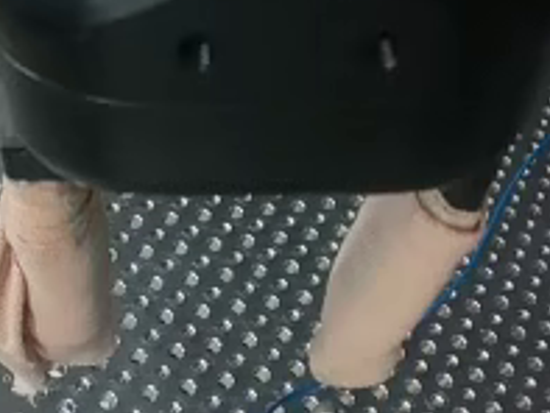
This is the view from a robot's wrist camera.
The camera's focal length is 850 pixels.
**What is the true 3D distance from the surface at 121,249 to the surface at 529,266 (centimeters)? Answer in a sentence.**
Taking depth into account, the surface at 121,249 and the surface at 529,266 are 25.2 cm apart.

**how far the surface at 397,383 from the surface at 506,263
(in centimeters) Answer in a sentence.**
The segment joining the surface at 397,383 and the surface at 506,263 has a length of 12.4 cm.

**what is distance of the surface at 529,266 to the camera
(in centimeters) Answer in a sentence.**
From where the picture was taken, the surface at 529,266 is about 53.4 cm away.

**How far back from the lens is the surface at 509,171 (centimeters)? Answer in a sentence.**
In camera coordinates, the surface at 509,171 has a depth of 58.3 cm.

